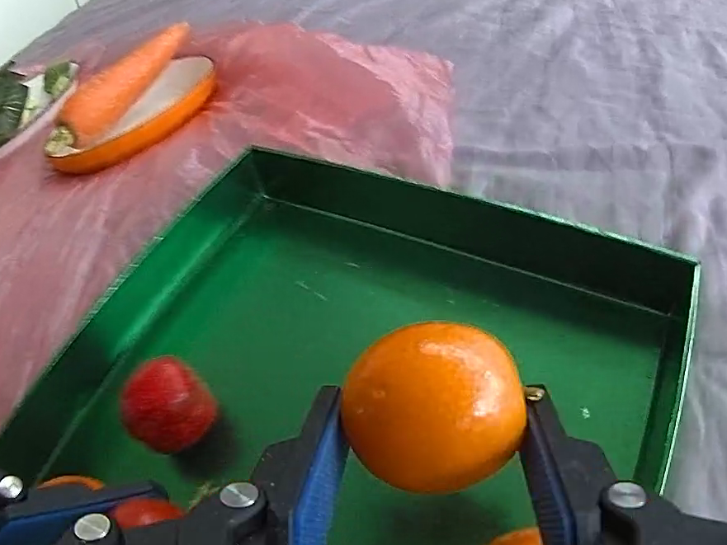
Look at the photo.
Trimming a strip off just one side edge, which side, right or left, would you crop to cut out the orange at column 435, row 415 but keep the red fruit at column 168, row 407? Right.
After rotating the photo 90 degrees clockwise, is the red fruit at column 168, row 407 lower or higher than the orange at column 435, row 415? Higher.
